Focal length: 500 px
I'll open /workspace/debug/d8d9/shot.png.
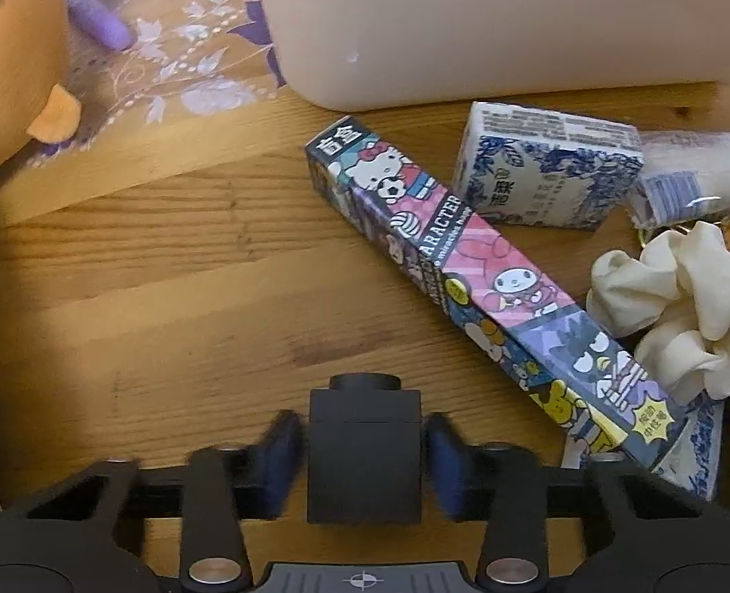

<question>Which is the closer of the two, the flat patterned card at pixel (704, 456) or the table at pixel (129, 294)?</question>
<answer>The flat patterned card</answer>
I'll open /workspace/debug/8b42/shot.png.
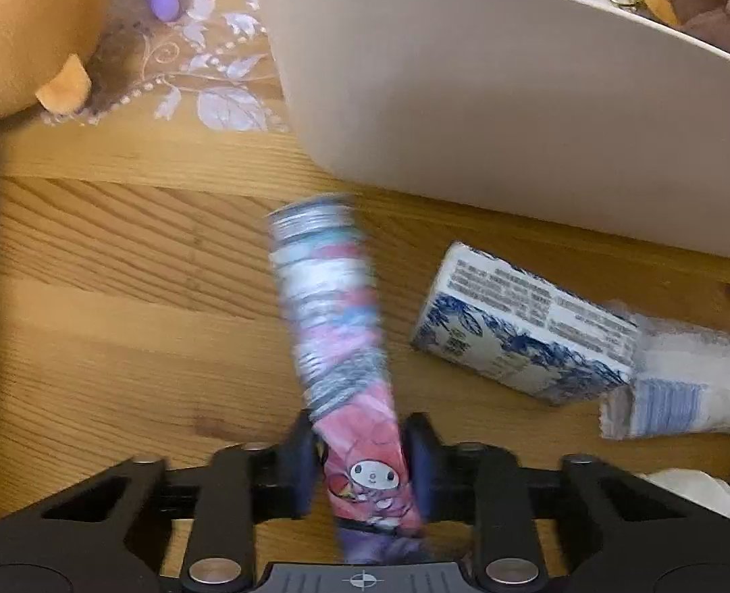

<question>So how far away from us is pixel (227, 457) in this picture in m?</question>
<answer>0.096 m</answer>
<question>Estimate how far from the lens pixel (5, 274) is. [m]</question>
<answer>0.176 m</answer>
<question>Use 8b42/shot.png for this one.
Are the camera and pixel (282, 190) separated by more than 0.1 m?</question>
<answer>Yes</answer>
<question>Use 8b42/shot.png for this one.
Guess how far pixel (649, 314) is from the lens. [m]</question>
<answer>0.183 m</answer>
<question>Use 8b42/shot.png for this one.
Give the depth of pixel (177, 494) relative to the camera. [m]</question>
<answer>0.090 m</answer>
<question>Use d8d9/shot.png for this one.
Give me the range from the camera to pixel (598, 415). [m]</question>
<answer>0.130 m</answer>
